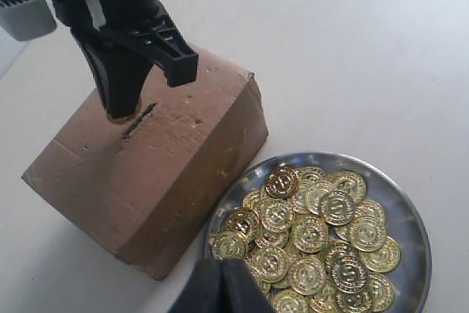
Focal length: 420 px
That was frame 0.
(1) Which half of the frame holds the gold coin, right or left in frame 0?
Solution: right
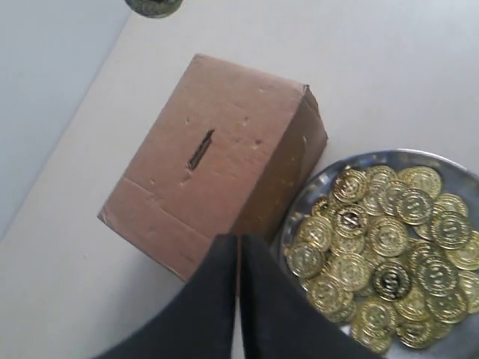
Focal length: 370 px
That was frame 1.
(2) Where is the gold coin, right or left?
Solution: right
